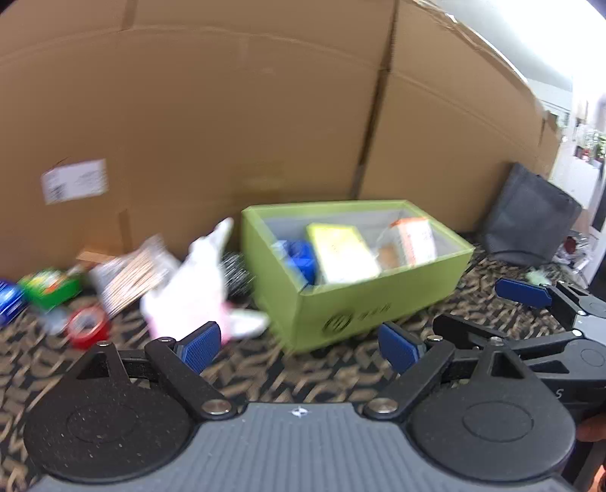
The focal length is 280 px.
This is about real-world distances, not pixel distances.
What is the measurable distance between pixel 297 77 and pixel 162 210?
0.730 ft

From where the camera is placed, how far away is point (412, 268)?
0.875 ft

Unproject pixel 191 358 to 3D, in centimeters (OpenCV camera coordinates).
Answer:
(-4.3, 4.0, 10.0)

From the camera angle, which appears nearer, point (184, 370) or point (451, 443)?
point (451, 443)

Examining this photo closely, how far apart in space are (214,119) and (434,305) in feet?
1.200

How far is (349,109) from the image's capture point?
33.1 centimetres

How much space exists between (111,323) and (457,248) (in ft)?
1.439

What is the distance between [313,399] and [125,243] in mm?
277

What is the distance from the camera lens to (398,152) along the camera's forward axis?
0.391 metres

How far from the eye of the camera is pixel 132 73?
0.201 metres

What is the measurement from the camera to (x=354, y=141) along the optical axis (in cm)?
36.1

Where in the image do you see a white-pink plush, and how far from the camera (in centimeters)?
(200,280), 27.4 centimeters

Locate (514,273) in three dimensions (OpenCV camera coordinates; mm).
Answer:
(480, 35, 499)

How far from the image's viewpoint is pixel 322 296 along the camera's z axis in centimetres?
23.0

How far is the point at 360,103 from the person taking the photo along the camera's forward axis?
33.0cm

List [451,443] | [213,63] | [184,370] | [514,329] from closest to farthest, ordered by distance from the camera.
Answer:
1. [451,443]
2. [184,370]
3. [213,63]
4. [514,329]

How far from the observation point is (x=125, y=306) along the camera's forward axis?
0.852 ft

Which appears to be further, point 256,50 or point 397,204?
point 397,204
